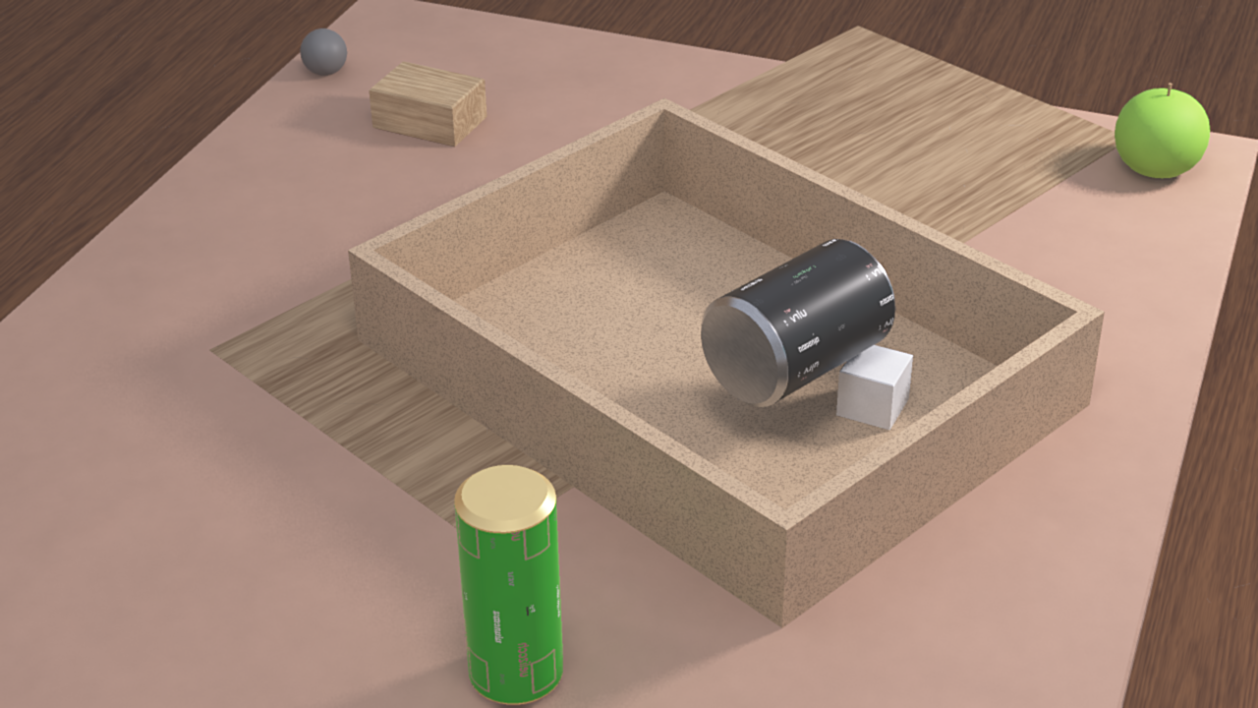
Operator: I want to know how far the ball at (323, 52) is from the camera. Round it. Write numbers in words.
Robot: One hundred sixty-five centimetres.
Operator: From where the camera stands, is the can at (797, 322) or the block at (428, 103) closer?
Robot: The can.
Operator: What's the z-distance of the spot at (665, 376) from the camera? Round it. Write numbers in words.
Robot: One hundred thirty-two centimetres.
Operator: What's the range from the camera to the spot at (568, 449)? Round it. Write numbers in words.
Robot: One hundred twenty-one centimetres.
Operator: need distance the ball at (323, 52) to the block at (428, 103)
Round it. Write numbers in words.
Robot: Fourteen centimetres.
